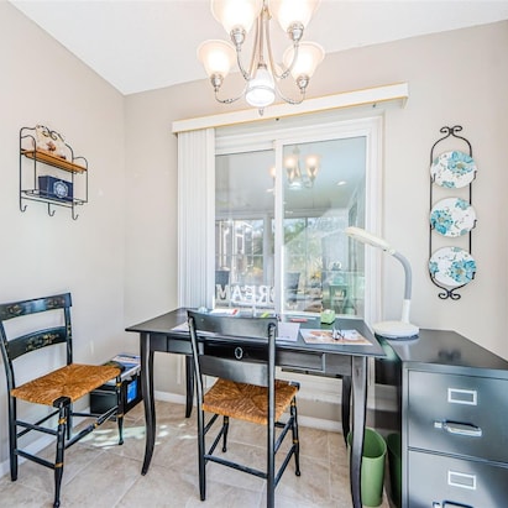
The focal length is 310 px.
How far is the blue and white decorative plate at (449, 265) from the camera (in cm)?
185.0
